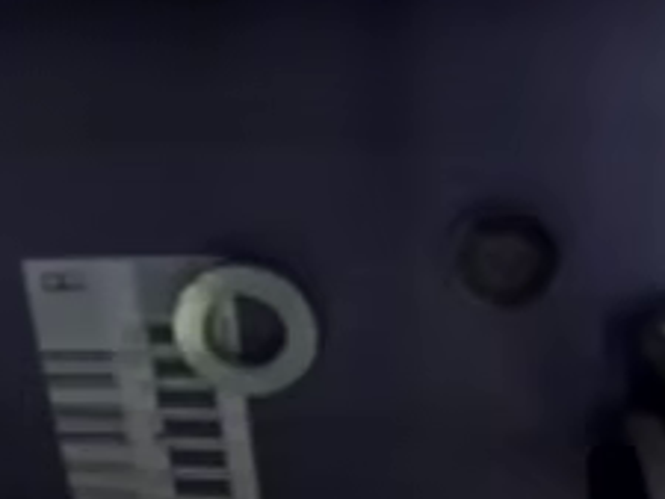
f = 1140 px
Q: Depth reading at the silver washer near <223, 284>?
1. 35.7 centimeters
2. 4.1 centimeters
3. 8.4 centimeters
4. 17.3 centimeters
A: 4. 17.3 centimeters
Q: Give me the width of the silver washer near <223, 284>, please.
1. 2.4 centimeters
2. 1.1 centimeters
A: 1. 2.4 centimeters
